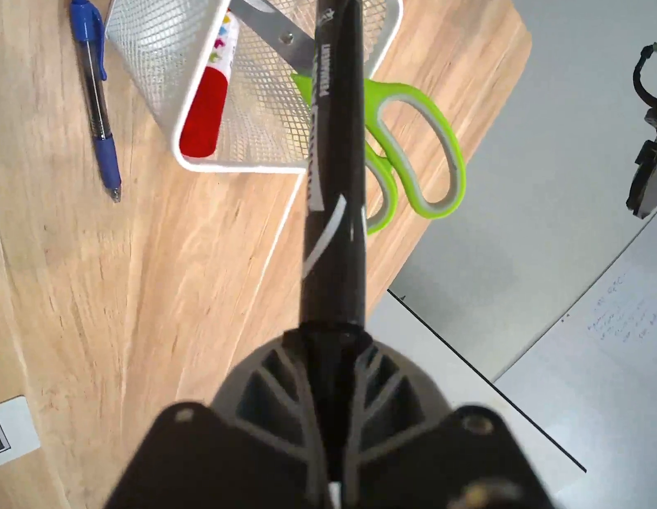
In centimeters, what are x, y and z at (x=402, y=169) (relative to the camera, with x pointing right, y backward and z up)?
(3.7, -19.6, 4.2)

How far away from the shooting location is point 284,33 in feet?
0.576

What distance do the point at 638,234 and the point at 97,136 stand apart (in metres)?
2.030

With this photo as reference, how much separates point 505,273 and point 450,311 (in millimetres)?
410

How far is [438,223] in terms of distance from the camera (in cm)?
221.7

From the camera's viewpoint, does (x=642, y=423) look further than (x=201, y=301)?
Yes

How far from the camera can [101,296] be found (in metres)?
0.320

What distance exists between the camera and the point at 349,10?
0.464ft

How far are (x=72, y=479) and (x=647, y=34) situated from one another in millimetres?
2238

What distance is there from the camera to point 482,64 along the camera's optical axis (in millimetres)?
532

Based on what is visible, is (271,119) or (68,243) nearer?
(271,119)

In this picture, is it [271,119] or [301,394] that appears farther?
[271,119]

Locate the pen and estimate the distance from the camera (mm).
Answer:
(94, 88), 198 mm

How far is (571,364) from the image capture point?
1.917 metres

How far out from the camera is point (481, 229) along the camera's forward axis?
2065mm

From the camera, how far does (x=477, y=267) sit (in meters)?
2.131

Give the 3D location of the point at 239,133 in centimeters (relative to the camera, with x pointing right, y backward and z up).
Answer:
(-4.3, -19.0, 5.9)

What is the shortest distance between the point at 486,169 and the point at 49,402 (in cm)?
201.8
